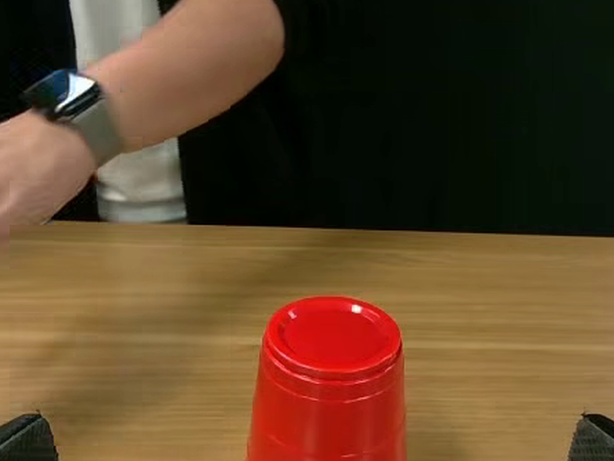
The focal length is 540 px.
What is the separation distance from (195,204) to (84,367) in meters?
0.315

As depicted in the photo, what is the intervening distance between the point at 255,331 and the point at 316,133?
1.039ft

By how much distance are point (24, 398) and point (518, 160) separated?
0.606 m

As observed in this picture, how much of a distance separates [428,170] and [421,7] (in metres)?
0.195

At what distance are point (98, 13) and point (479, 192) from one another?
0.497 m

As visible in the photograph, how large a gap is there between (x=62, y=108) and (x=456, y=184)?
1.670 feet

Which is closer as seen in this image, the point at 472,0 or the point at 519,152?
the point at 472,0

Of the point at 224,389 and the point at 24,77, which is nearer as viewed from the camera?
the point at 224,389

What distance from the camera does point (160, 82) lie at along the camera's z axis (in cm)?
37.0

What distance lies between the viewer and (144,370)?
1.278ft

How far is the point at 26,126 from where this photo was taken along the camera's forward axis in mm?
323

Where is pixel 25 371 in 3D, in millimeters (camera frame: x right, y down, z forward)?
(-204, 103, 383)

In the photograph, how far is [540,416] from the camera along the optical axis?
35.4 centimetres

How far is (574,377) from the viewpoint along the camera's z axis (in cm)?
39.3

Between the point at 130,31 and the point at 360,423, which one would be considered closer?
the point at 360,423

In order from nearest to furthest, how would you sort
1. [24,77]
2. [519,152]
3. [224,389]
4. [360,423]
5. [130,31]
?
[360,423] → [224,389] → [130,31] → [24,77] → [519,152]

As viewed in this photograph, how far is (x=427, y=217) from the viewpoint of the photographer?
2.362 feet

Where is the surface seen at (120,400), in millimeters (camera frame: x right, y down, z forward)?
(-126, 116, 359)

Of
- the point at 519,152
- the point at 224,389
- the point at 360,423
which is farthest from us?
the point at 519,152

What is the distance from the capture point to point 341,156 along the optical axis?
0.687 m

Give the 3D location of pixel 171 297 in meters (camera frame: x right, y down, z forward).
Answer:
(-0.123, 0.061, 0.486)

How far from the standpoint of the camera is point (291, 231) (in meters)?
0.631

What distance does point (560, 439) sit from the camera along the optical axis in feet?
1.097
